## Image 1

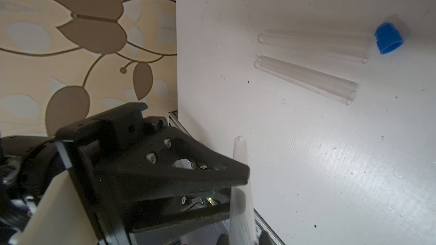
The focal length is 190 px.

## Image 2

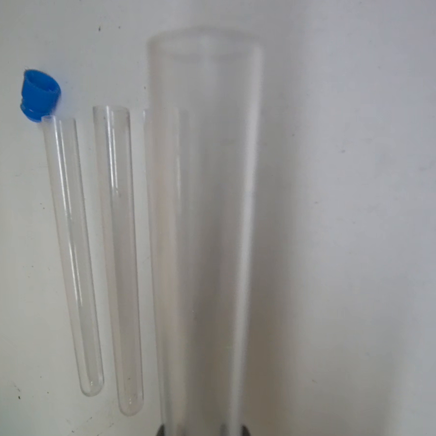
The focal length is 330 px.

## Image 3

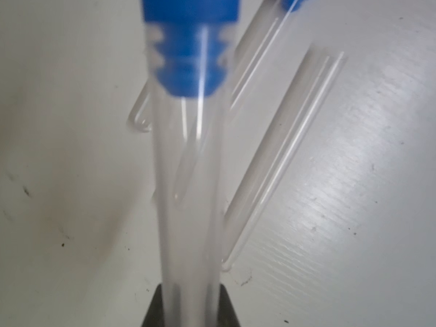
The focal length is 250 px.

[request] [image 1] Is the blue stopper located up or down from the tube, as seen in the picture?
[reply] up
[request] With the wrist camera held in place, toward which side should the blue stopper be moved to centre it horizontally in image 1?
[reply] left
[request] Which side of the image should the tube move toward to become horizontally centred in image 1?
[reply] left
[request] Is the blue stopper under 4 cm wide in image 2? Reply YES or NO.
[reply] YES
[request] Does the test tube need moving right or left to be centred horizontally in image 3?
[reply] left
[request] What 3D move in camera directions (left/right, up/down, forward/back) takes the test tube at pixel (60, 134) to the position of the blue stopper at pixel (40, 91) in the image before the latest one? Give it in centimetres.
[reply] left 0.4; up 1.5; back 1.3
